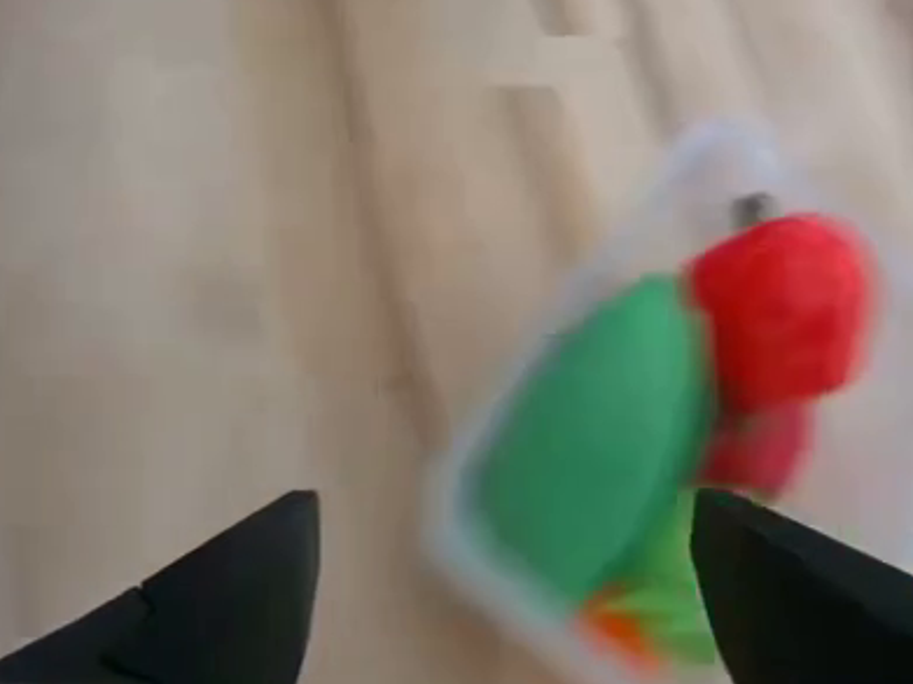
Quick one: fingertip distance to the red toy fruit at (783, 281) (cm)?
14.9
